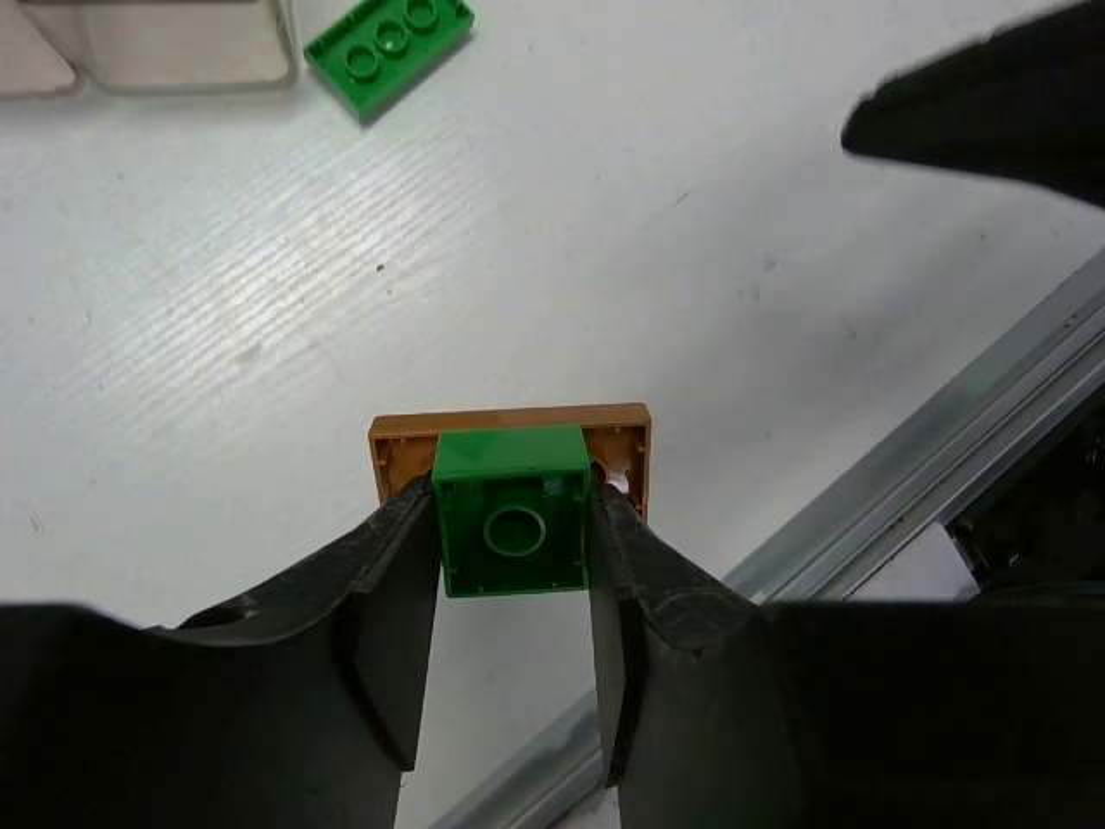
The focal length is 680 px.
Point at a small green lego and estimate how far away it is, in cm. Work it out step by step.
Location: (511, 487)
Edge pixels: (508, 428), (518, 592)
Size in pixels = sqrt((518 - 508)**2 + (592 - 428)**2) = 164 px
Physical size ~ 3.6 cm
Depth = focal length * physical size / size in pixels = 680 * 3.6 / 164 = 14.9 cm
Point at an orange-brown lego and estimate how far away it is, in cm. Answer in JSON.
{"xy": [615, 427], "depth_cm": 15.4}
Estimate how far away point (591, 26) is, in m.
0.299
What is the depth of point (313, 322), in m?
0.278
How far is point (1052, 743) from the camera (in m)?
0.029
